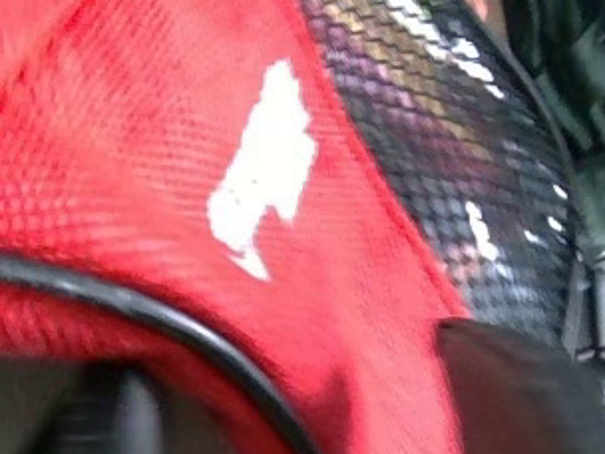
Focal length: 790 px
**Does the camera see the spot at pixel [251, 68] from a shorter distance than the spot at pixel [426, 198]? Format: JSON**
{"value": true}

**How far away from the viewer does the spot at pixel [277, 267] sit in inches? Format: JSON**
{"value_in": 4.9}

**Which one is less deep in the scene, the spot at pixel [343, 355] or the spot at pixel [42, 156]? Format: JSON**
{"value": "spot at pixel [42, 156]"}

**How far does the spot at pixel [478, 241] lie from the point of view of this shot in inches? Format: JSON**
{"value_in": 7.6}

**Any idea how far the spot at pixel [277, 267] is from the spot at pixel [426, 198] in inches? Format: JSON**
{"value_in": 2.6}

**How far does the spot at pixel [307, 18] lie from the point of view of this shot in inches? Format: JSON**
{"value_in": 6.4}

